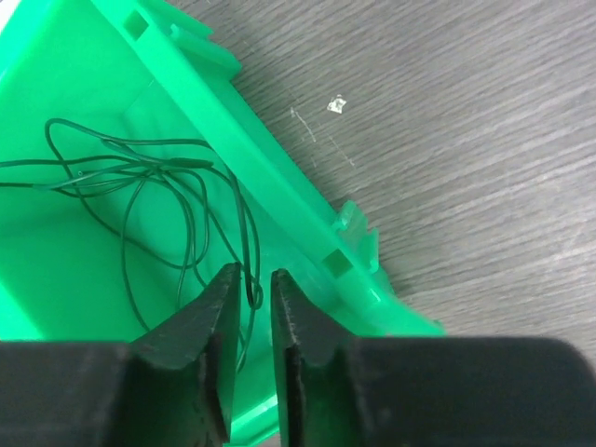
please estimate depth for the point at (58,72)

5.4 inches

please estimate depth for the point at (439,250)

7.2 inches

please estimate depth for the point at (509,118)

6.6 inches

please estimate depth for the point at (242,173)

4.5 inches

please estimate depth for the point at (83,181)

7.8 inches

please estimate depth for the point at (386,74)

6.9 inches

